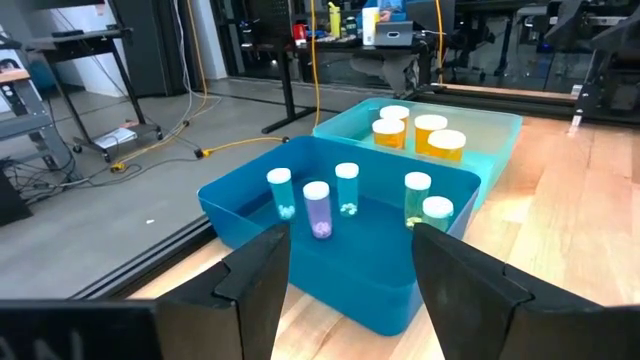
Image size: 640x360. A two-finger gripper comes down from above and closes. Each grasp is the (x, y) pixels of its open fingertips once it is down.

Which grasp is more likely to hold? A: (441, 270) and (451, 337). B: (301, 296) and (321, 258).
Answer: B

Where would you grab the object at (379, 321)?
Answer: [[330, 323], [341, 262]]

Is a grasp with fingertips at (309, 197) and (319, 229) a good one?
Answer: Yes

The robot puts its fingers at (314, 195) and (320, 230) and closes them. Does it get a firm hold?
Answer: Yes

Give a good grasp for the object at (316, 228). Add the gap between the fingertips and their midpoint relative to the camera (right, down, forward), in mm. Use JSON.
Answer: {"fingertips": [[297, 213], [339, 208]], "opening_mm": 47, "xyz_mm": [-5, 31, 361]}

